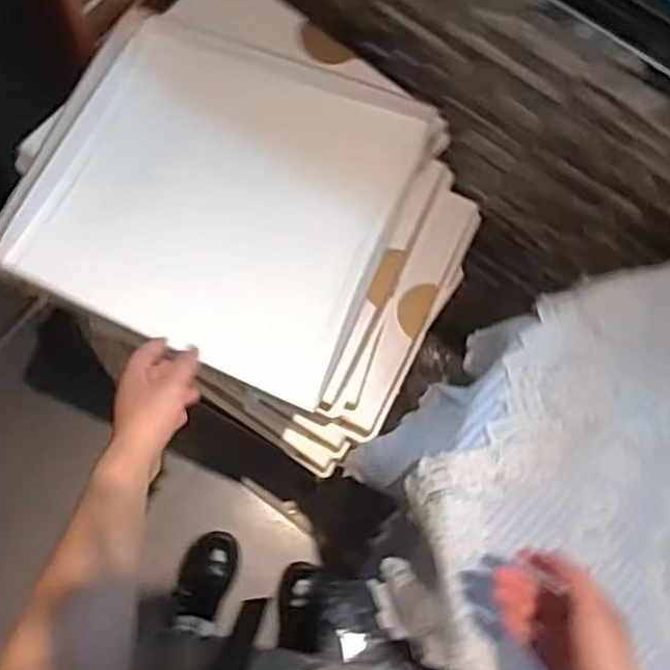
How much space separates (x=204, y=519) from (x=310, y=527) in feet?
0.688

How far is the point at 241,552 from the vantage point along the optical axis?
4.511 ft

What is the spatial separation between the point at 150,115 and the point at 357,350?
1.196 ft

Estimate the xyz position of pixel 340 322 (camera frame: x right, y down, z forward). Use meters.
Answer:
(0.000, -0.013, 0.766)

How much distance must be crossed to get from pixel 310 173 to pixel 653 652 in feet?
1.919

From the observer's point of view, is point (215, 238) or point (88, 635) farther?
point (215, 238)

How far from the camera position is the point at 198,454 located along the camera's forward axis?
1388 mm

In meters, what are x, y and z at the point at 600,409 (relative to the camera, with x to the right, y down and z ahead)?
(0.256, 0.075, 0.757)

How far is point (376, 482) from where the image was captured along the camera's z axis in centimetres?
85.8

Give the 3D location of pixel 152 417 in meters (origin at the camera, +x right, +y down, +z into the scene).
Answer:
(-0.150, 0.066, 0.573)

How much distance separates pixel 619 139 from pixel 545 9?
0.505ft

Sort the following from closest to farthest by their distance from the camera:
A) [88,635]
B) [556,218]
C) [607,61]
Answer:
[88,635]
[607,61]
[556,218]

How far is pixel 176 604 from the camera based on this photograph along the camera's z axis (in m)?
1.374

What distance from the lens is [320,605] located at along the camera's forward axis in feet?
4.473

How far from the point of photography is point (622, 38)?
0.745 m

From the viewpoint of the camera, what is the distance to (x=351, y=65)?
0.864 metres

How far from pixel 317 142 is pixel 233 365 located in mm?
269

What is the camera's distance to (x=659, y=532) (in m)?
0.738

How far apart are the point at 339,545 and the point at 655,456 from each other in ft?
2.613

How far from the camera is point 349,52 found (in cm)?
88.3

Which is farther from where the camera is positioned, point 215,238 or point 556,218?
point 556,218

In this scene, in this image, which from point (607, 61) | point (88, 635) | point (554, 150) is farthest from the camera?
point (554, 150)
